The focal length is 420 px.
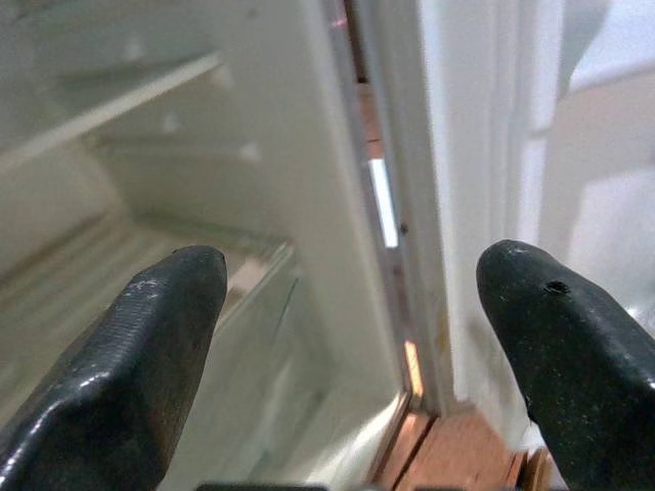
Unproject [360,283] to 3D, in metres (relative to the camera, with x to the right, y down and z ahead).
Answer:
(0.029, 0.035, 0.395)

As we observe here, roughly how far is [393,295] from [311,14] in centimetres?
24.3

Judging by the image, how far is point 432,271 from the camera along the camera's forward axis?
34.3 cm

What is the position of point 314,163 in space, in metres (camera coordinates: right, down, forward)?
(-0.012, -0.065, 0.326)

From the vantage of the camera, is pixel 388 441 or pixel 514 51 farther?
pixel 388 441

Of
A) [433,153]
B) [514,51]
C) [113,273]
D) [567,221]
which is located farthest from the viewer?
[113,273]

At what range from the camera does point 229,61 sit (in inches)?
11.87

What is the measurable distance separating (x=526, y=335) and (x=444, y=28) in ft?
0.617

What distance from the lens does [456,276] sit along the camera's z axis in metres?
0.334

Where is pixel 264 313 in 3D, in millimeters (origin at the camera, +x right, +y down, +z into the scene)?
(-64, 65, 407)

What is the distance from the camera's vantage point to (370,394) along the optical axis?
0.508 meters

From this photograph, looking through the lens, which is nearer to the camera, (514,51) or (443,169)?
(514,51)

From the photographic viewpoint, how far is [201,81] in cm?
32.5

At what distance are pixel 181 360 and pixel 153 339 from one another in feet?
0.036

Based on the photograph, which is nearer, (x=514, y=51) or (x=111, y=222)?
(x=514, y=51)

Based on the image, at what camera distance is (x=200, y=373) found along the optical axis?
8.6cm

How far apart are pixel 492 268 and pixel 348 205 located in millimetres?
246

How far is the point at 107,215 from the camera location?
52.3cm

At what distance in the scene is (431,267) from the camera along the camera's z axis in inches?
13.42

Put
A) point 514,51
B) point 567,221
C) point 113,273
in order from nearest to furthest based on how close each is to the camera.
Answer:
1. point 514,51
2. point 567,221
3. point 113,273

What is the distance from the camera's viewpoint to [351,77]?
0.879 feet

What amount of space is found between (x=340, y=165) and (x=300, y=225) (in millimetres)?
87

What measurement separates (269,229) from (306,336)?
0.465ft
